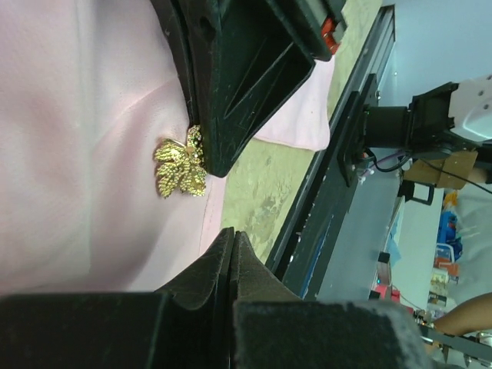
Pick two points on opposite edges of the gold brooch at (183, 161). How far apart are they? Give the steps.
Real size ≈ 2.4 cm
Edge pixels: (157, 164), (202, 160)
Size in pixels = √((202 − 157)² + (164 − 160)²) = 45 px
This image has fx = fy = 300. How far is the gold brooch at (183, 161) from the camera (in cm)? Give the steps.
Distance from the camera = focal length × real size / size in pixels = 300 × 2.4 / 45 = 16.0 cm
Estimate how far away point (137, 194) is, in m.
0.146
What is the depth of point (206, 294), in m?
0.074
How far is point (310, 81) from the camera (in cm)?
30.0
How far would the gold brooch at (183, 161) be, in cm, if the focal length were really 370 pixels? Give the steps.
Distance from the camera = focal length × real size / size in pixels = 370 × 2.4 / 45 = 19.7 cm
